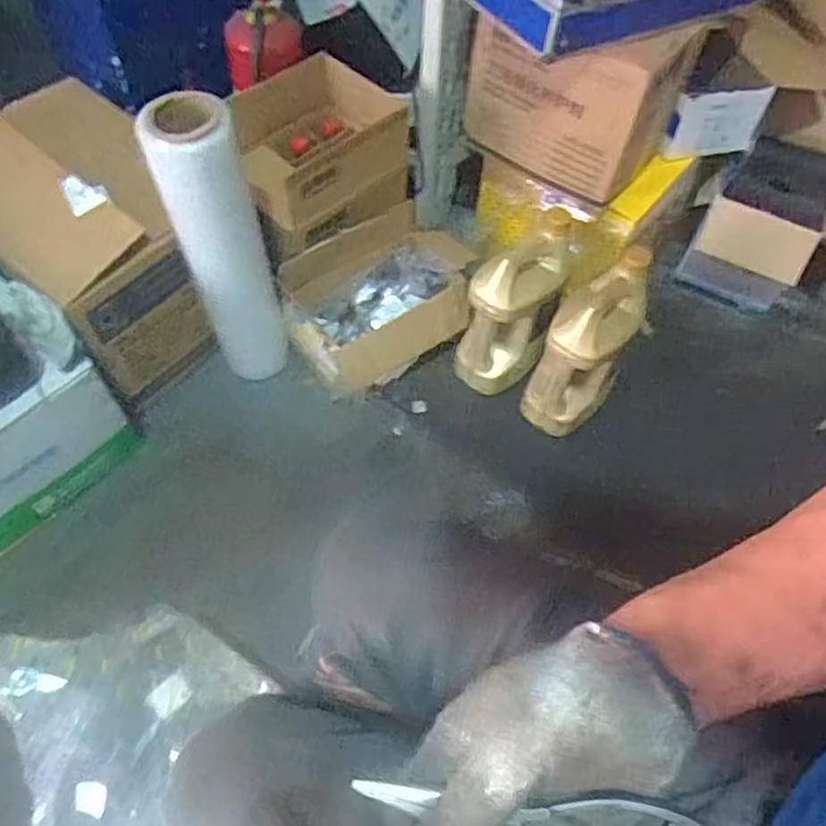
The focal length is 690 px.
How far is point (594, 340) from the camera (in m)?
1.14
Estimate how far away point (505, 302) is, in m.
1.16
